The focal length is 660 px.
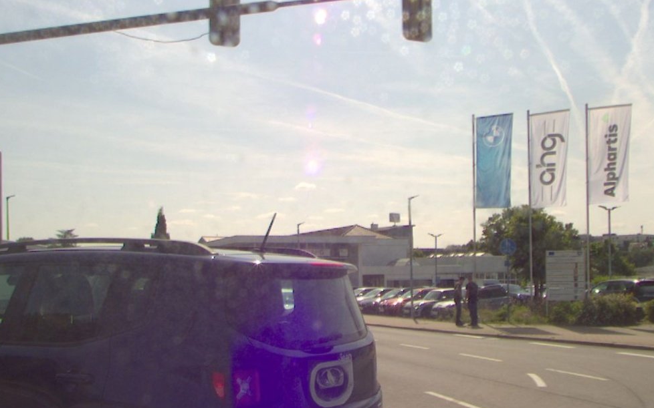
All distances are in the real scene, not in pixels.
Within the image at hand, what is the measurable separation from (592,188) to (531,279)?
4.03 metres

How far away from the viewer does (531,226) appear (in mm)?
26317

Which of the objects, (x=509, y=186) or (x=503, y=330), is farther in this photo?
(x=509, y=186)

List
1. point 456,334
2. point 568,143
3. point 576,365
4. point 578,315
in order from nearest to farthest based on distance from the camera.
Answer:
point 576,365
point 456,334
point 578,315
point 568,143

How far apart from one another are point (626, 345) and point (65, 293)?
16349mm

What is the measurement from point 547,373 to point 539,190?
51.2 ft

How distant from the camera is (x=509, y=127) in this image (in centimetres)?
2651

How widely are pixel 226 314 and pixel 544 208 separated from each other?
24.7m

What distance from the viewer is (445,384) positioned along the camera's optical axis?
32.5ft

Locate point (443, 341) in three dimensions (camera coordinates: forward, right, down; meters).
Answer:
(19.31, 3.42, 3.93)

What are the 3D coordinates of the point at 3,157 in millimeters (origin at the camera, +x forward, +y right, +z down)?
(18766, -9378, -1300)

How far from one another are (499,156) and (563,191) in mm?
2743

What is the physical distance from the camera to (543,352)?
15635 mm

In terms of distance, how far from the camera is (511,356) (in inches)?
573

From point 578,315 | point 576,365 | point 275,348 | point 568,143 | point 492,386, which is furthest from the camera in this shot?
point 568,143

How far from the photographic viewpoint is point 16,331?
149 inches

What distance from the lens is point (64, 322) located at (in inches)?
127

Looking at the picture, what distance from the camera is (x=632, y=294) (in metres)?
23.9

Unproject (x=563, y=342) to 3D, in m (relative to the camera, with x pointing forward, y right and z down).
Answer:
(18.15, 6.48, 3.71)

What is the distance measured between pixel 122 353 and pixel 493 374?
9.19 metres

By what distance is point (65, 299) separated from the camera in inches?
135

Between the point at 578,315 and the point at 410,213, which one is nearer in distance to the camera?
the point at 578,315
